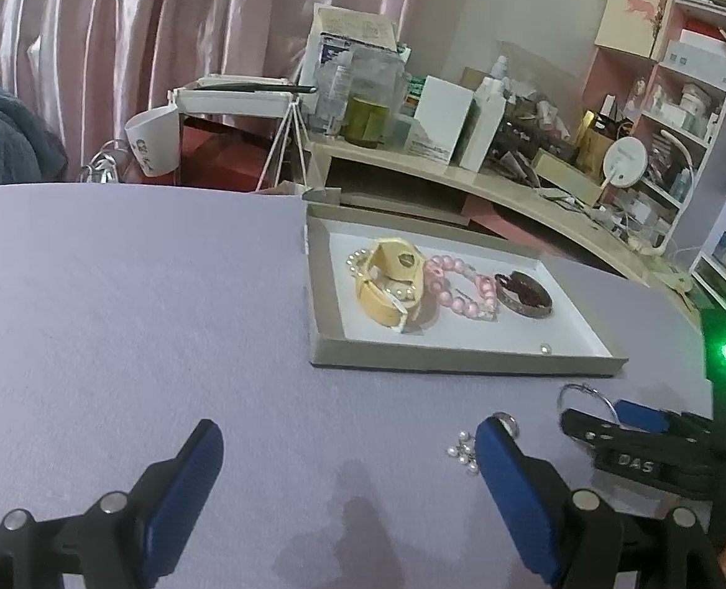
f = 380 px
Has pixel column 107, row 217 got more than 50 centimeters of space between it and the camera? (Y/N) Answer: N.
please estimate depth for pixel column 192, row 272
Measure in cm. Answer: 28.3 centimeters.
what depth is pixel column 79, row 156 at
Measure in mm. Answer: 820 millimeters.
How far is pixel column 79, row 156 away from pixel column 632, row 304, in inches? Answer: 52.7 inches.
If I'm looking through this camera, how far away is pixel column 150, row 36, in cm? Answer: 69.2 centimeters.
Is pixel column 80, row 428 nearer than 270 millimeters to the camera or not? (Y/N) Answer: Y.
